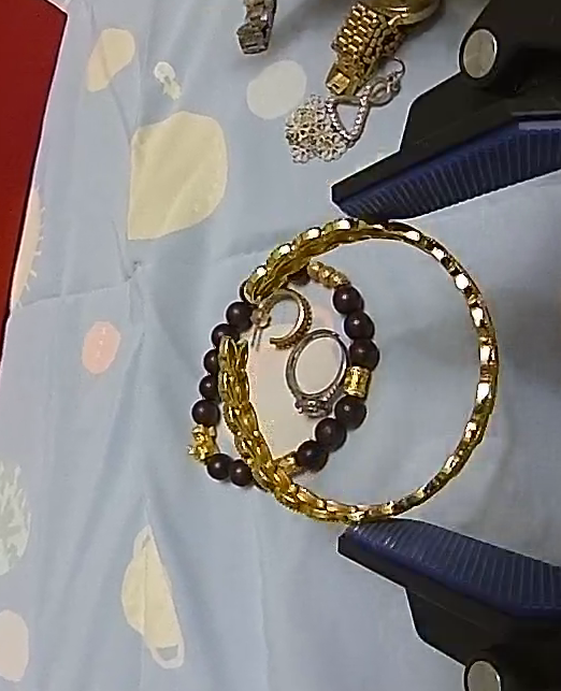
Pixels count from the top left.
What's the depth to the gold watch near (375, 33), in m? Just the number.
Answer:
0.188
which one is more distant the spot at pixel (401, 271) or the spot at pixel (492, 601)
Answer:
spot at pixel (401, 271)
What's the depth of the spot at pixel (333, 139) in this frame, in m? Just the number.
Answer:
0.197
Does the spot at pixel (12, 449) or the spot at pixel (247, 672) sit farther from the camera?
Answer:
spot at pixel (12, 449)
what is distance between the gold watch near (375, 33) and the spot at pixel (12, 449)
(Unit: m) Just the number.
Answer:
0.203
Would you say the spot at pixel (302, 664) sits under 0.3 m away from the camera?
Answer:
Yep
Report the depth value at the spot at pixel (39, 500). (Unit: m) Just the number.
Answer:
0.234
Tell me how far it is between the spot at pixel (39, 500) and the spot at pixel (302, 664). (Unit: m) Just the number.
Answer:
0.124
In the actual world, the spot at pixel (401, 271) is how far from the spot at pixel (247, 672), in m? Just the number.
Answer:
0.117
